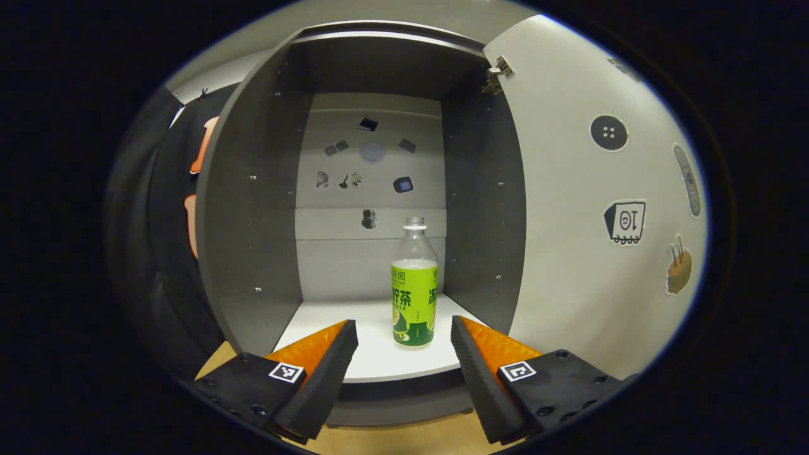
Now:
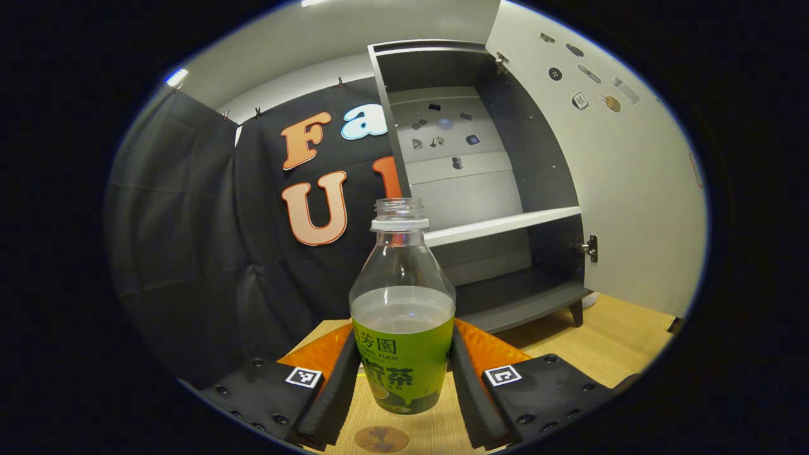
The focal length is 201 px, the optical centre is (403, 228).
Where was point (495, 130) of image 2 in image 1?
[443, 174]
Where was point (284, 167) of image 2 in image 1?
[191, 169]
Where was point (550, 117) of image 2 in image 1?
[541, 206]
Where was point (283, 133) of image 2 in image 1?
[206, 124]
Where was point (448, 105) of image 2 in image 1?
[390, 124]
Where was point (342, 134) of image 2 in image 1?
hidden
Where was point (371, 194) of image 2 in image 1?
hidden
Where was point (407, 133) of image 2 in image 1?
[314, 160]
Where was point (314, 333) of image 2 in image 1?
[213, 359]
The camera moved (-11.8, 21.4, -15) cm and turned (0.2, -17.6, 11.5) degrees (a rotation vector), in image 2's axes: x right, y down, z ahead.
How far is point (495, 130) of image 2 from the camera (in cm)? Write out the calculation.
Match in image 1: (443, 174)
Lens distortion: too large to triangulate
Depth ≈ 59.6 cm
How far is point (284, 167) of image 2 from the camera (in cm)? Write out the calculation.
Match in image 1: (191, 169)
Lens distortion: too large to triangulate
Depth ≈ 77.4 cm
